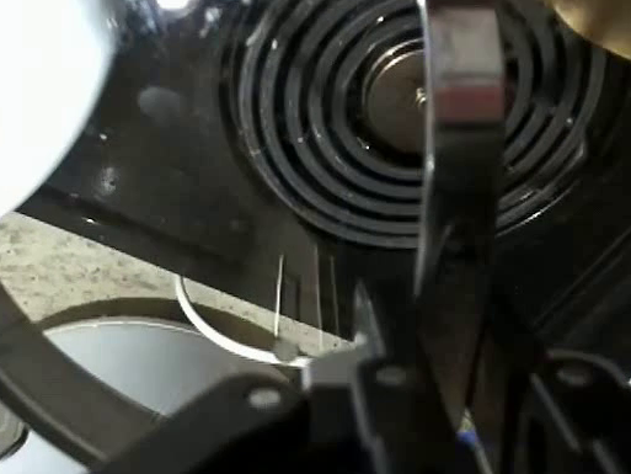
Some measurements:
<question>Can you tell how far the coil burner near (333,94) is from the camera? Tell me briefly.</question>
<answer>Roughly 17.9 in.</answer>
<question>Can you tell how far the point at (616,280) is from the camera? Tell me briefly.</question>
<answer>Roughly 21.2 in.</answer>
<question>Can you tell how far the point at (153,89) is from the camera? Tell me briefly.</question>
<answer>Roughly 17.8 in.</answer>
